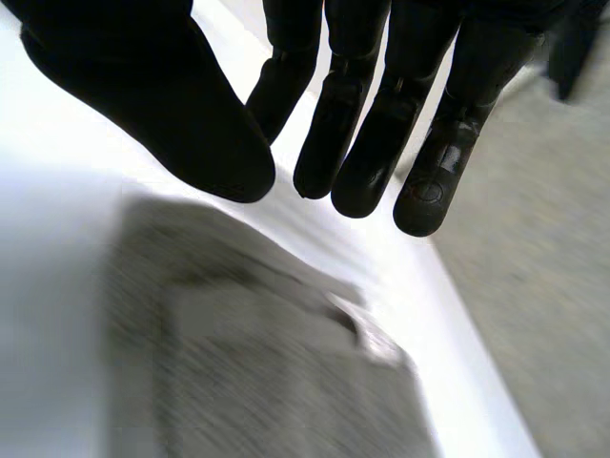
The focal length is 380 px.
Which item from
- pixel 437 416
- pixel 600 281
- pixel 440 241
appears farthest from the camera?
pixel 440 241

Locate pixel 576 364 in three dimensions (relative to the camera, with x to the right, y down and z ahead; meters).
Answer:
(0.385, 0.195, 0.521)

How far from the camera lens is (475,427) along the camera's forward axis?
41.7 cm

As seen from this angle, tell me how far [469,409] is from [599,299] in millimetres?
274

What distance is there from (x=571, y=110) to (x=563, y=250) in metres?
0.27

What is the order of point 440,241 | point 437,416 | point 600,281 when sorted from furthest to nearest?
point 440,241
point 600,281
point 437,416

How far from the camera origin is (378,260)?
500 mm

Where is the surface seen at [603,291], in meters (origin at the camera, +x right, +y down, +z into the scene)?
(0.435, 0.094, 0.535)

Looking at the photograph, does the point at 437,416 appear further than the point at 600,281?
No

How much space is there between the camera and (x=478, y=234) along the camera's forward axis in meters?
0.69

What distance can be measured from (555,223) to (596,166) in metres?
0.11

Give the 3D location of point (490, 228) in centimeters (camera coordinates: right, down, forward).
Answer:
(34.6, 0.5, 68.6)

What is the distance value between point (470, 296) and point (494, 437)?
0.26 meters

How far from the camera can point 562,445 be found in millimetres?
495

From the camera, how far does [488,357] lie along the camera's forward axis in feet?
1.94

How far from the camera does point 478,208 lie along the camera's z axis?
2.350 ft

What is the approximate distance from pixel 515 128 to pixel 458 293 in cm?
34.9

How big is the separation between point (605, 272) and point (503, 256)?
14.2 centimetres

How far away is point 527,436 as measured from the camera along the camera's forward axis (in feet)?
1.69

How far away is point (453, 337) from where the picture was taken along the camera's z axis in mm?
537

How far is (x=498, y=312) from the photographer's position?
616 millimetres

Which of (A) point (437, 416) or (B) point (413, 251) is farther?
(B) point (413, 251)
